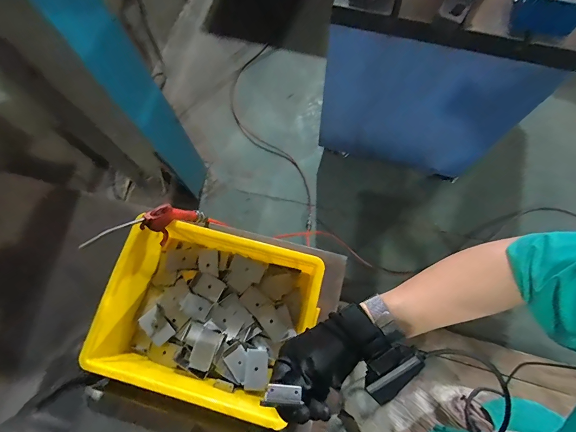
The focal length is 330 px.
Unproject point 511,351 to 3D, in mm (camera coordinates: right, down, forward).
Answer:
(763, 463, 1117)

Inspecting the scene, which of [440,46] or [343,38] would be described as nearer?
[440,46]

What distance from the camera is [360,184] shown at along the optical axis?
150.1 centimetres

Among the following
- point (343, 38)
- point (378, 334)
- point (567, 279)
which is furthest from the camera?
point (343, 38)

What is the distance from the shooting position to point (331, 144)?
4.770ft

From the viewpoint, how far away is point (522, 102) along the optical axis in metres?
0.984

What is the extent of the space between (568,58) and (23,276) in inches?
53.14

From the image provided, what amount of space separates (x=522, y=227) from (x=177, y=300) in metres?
1.482

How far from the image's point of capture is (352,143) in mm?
1390

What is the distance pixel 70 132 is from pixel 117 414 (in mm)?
919

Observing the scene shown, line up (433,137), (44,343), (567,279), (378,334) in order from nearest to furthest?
1. (567,279)
2. (378,334)
3. (44,343)
4. (433,137)

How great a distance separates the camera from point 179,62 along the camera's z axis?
171.2 cm

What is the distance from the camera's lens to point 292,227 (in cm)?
147.3

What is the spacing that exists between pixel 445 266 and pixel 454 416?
9.26 inches

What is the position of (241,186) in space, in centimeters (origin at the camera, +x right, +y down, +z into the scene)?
(-21.0, -13.2, 146.7)

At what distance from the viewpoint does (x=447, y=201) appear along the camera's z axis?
1448 mm

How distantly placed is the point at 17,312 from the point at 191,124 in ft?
3.315

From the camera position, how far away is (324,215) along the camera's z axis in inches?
57.00

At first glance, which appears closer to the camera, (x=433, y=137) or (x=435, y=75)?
(x=435, y=75)

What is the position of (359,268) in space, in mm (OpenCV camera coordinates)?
(285, 209, 1313)

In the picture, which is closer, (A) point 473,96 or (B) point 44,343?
(B) point 44,343

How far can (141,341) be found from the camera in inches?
24.34

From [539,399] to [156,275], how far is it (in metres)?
1.331
